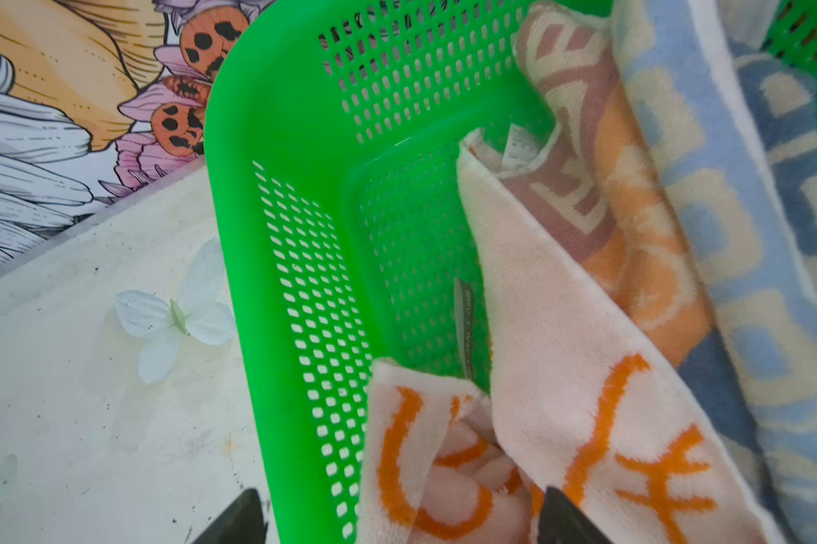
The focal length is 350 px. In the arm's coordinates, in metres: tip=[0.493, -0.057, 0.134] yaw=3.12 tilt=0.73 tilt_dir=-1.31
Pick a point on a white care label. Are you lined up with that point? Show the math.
White care label: pixel (520, 147)
Spot straight below the gripper: (410, 491)
Gap right in the image ≈ 0.053 m
Gap up in the image ≈ 0.164 m
Image right, in the arm's axes = (cos(yaw), sin(yaw)) = (cos(3.12), sin(3.12)) = (-1.000, 0.022)
Image up, in the arm's axes = (-sin(yaw), cos(yaw)) = (-0.022, -1.000)
Move = gap right · image right + gap up · image up = 0.053 · (-1.000, 0.022) + 0.164 · (-0.022, -1.000) = (-0.057, -0.163) m
Target = tip + move = (0.493, -0.057) + (-0.057, -0.163) = (0.436, -0.220) m
Length of the move = √((-0.057)² + (-0.163)²) = 0.173 m
Lined up (within 0.02 m)? 0.173 ≥ 0.02, so no
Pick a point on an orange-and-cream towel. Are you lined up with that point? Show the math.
Orange-and-cream towel: pixel (590, 420)
Spot straight below the gripper: (410, 491)
Gap right in the image ≈ 0.065 m
Gap up in the image ≈ 0.018 m
Image right, in the arm's axes = (cos(yaw), sin(yaw)) = (cos(3.12), sin(3.12)) = (-1.000, 0.022)
Image up, in the arm's axes = (-sin(yaw), cos(yaw)) = (-0.022, -1.000)
Move = gap right · image right + gap up · image up = 0.065 · (-1.000, 0.022) + 0.018 · (-0.022, -1.000) = (-0.065, -0.017) m
Target = tip + move = (0.493, -0.057) + (-0.065, -0.017) = (0.428, -0.074) m
Length of the move = √((-0.065)² + (-0.017)²) = 0.067 m
Lined up (within 0.02 m)? 0.067 ≥ 0.02, so no
